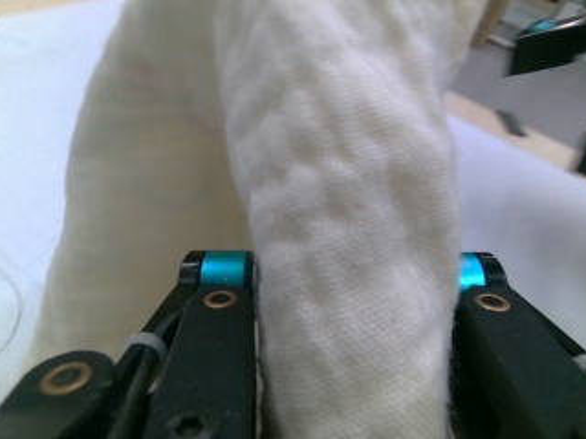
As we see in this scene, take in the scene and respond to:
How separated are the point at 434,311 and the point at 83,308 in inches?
5.00

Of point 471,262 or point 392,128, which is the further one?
point 471,262

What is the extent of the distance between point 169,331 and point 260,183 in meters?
0.03

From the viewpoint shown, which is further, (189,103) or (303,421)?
(189,103)

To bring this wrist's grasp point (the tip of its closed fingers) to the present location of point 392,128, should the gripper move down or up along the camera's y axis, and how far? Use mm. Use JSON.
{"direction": "up", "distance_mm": 22}

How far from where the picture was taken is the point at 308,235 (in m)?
0.06

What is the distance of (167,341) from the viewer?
7.5cm

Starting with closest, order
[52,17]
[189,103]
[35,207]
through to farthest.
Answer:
[189,103] → [35,207] → [52,17]

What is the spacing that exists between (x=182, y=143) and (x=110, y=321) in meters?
0.07

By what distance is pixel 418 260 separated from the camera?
65mm

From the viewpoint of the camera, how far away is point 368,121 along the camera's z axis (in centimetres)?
6.4

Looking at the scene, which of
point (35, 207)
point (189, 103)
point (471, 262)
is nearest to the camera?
point (471, 262)

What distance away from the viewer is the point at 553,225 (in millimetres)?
278

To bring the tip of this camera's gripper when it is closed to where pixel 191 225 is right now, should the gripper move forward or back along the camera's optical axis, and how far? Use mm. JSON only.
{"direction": "forward", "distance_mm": 31}

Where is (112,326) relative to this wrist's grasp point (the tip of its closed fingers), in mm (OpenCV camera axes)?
(-75, 32, 31)

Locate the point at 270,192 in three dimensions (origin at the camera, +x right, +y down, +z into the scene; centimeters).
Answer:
(-0.4, -0.5, 6.8)

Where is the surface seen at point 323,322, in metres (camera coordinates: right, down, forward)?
(0.005, 0.016, 0.061)

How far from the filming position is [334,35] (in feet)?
0.22

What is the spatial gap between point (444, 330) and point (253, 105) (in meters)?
0.05

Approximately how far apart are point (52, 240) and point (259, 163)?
0.15 m

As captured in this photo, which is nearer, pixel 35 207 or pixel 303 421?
pixel 303 421

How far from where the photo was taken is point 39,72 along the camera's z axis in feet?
0.85

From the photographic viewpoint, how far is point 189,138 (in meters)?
0.13

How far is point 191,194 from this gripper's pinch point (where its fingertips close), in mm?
54

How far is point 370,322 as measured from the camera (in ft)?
0.20

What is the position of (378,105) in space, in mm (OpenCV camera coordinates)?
(14, -19, 65)
